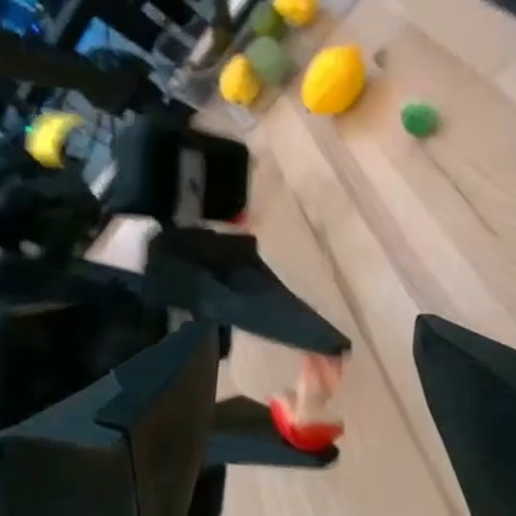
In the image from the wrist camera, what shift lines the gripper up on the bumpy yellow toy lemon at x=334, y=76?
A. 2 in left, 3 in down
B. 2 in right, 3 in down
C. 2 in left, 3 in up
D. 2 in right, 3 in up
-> D
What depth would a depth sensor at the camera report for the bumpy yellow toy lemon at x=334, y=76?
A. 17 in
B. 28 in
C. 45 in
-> A
